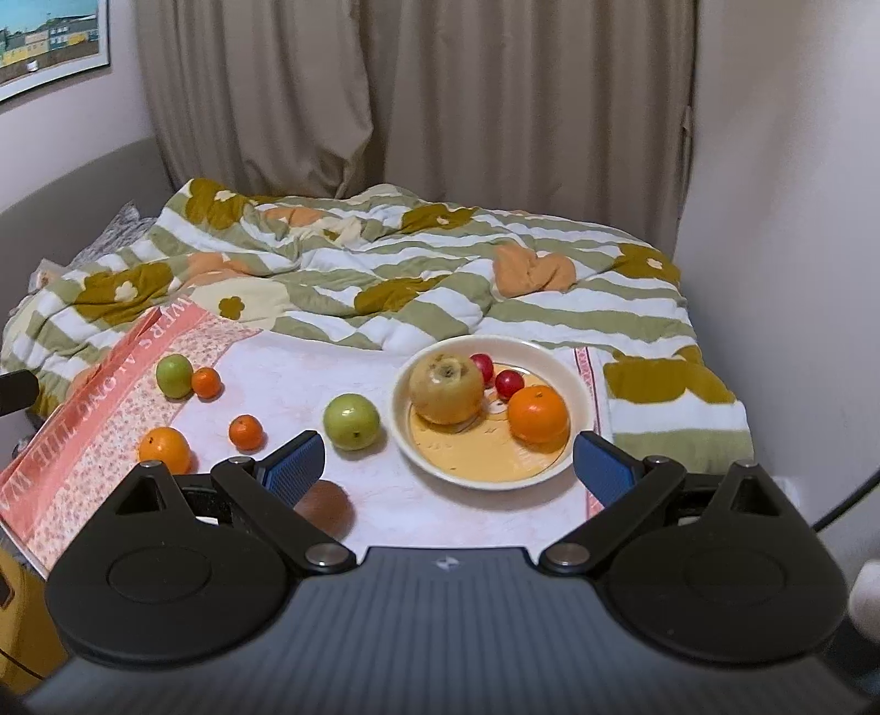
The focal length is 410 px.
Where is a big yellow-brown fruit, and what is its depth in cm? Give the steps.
Pixel: (447, 388)
Edges: (407, 388), (483, 395)
Apparent span = sqrt((483 - 407)^2 + (395 - 388)^2) = 76 px
Real span ≈ 7.1 cm
Depth = focal length * real span / apparent span = 410 * 7.1 / 76 = 38.3 cm
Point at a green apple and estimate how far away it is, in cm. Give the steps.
Pixel: (352, 421)
Edges: (345, 394), (358, 451)
Apparent span = sqrt((358 - 345)^2 + (451 - 394)^2) = 58 px
Real span ≈ 5.4 cm
Depth = focal length * real span / apparent span = 410 * 5.4 / 58 = 38.2 cm
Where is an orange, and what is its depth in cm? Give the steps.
Pixel: (538, 414)
Edges: (507, 419), (570, 419)
Apparent span = 570 - 507 = 63 px
Real span ≈ 5.8 cm
Depth = focal length * real span / apparent span = 410 * 5.8 / 63 = 37.7 cm
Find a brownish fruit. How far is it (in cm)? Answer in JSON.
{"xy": [328, 509], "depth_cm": 29.8}
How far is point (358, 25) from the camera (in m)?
1.042
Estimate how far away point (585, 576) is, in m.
0.052
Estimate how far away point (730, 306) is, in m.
0.874
